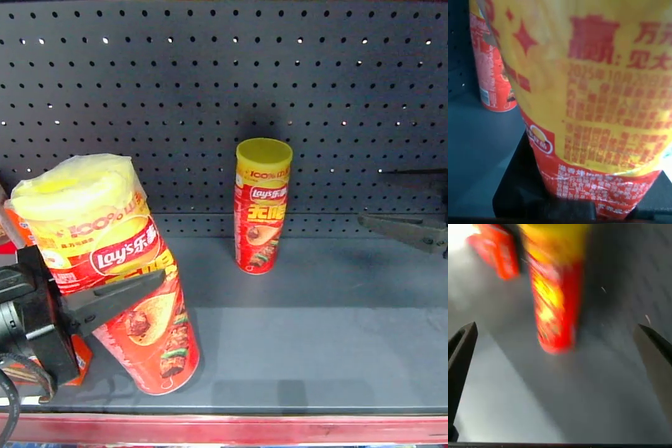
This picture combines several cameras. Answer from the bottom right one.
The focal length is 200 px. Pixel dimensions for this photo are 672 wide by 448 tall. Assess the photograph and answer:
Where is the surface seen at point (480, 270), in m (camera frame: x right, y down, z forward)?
(-0.214, -0.174, 0.525)

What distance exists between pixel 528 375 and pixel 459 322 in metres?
0.195

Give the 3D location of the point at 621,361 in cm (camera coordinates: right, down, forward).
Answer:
(10.1, 4.3, 34.7)

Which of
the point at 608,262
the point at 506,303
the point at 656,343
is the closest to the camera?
the point at 656,343

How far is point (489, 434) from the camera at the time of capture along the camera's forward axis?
28.1 cm

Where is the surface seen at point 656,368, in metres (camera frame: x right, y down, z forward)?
(0.046, 0.016, 0.102)

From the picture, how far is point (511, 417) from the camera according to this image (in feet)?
0.972

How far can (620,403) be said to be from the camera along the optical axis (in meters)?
0.307

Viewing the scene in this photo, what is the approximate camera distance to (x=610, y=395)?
31.5 centimetres

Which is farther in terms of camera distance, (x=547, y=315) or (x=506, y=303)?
(x=506, y=303)

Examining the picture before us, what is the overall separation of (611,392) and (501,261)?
359 mm

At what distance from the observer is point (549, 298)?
0.272 metres

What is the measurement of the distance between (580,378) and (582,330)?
95 millimetres

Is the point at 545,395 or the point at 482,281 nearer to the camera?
the point at 545,395

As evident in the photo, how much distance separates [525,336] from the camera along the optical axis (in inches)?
15.10

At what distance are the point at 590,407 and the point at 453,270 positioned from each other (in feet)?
1.598

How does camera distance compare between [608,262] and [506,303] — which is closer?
[608,262]

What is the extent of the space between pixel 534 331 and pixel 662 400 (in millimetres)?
312

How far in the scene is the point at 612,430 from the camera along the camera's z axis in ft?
0.939

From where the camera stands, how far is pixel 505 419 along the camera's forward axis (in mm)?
295

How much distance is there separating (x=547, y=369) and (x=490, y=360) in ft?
0.338

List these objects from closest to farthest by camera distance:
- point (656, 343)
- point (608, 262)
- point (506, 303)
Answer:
point (656, 343) < point (608, 262) < point (506, 303)

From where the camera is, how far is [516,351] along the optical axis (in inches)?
14.30
